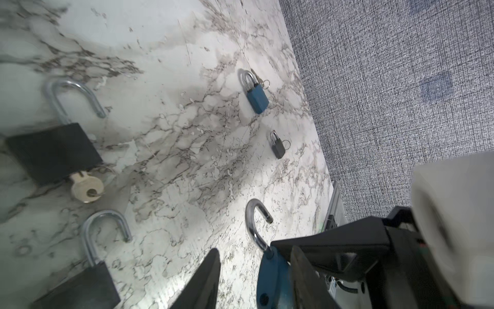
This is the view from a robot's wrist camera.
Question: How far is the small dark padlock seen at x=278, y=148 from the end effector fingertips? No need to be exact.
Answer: My estimate: 27 centimeters.

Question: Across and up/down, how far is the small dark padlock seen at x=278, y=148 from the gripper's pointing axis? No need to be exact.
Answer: The gripper should go 5 centimeters to the right and 5 centimeters down.

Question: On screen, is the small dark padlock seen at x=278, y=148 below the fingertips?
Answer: No.

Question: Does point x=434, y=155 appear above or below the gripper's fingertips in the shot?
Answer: Point x=434, y=155 appears above the gripper's fingertips in the shot.

